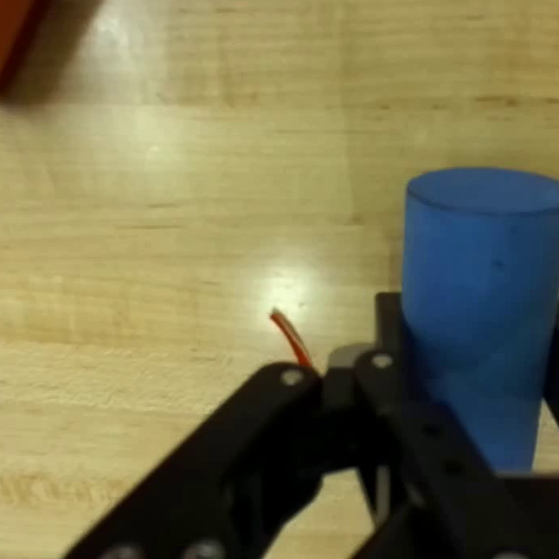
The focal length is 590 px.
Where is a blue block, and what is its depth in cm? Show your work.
Position in the image: (488, 263)
Endpoints: (401, 304), (554, 327)
Size in the image = √((554 − 401)² + (327 − 304)²) = 155 px
Real size ≈ 3.6 cm
Distance from the camera = focal length × real size ÷ size in the image = 590 × 3.6 ÷ 155 = 13.7 cm
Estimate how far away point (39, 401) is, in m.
0.223
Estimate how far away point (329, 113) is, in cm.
16.7
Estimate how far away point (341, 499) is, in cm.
22.7
